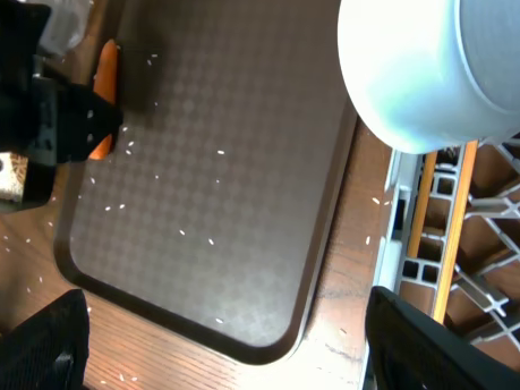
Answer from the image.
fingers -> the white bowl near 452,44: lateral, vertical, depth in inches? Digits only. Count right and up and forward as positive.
(3.6, 2.4, 3.6)
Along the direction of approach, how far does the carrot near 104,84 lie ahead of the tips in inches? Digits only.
13.4
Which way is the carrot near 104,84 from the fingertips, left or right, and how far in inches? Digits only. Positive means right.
-5.6
